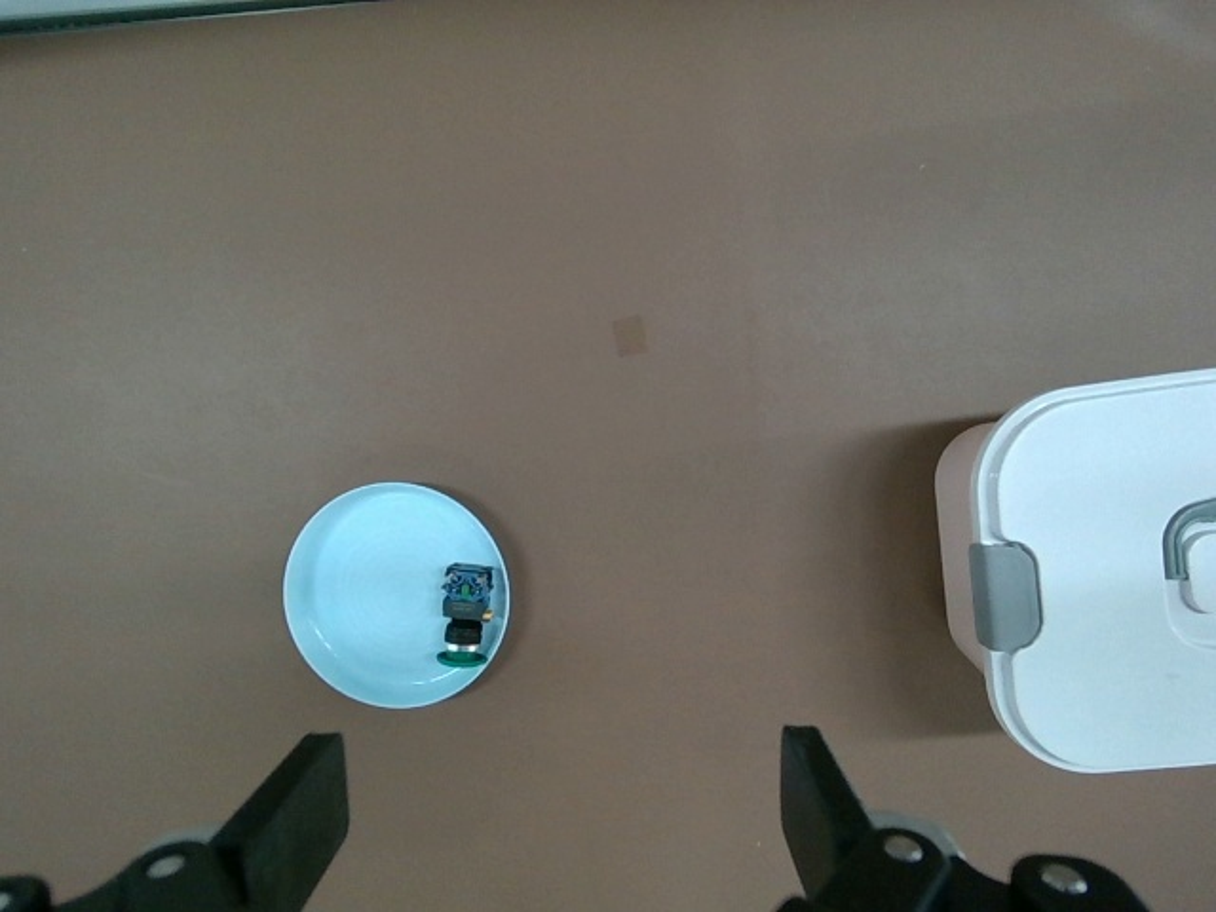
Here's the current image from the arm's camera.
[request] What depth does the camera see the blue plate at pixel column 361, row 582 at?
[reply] 24 in, roughly.
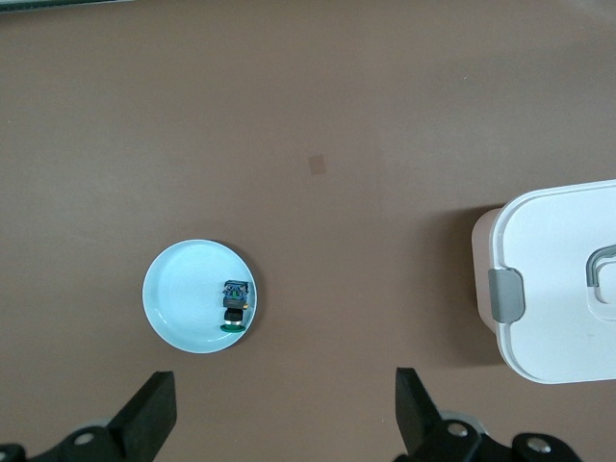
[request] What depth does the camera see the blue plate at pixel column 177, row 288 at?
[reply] 24 in, roughly.
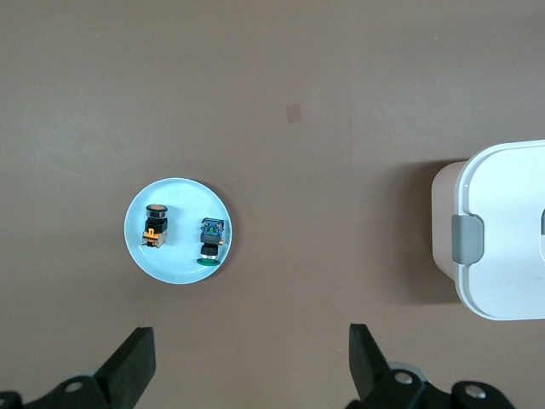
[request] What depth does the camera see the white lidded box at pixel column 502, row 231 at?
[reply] 17 in, roughly.
